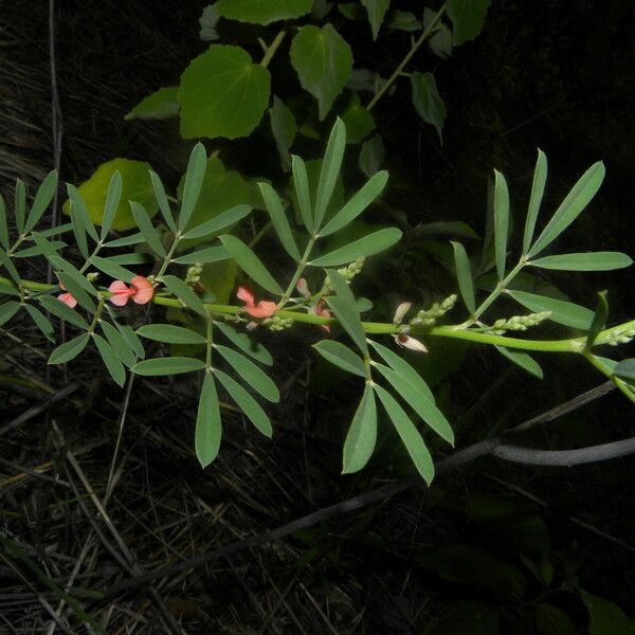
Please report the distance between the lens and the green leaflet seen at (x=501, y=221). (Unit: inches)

About 7.9 inches

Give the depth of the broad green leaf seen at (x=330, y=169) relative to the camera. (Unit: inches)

About 8.2 inches

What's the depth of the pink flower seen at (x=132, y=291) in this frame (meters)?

About 0.212 meters

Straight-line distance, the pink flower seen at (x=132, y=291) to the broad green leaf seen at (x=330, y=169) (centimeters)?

About 4.8 centimeters

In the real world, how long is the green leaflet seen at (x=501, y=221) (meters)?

About 0.021 meters

